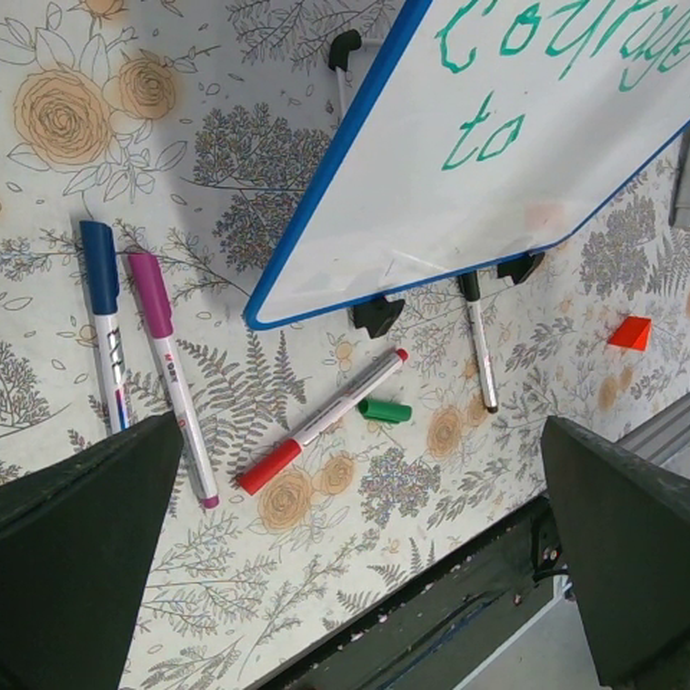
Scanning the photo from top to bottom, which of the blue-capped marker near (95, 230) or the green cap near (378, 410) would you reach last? the green cap
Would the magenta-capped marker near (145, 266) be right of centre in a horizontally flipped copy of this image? yes
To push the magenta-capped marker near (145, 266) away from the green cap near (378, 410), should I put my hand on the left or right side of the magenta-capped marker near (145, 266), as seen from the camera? right
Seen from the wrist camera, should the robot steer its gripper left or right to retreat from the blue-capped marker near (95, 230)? right
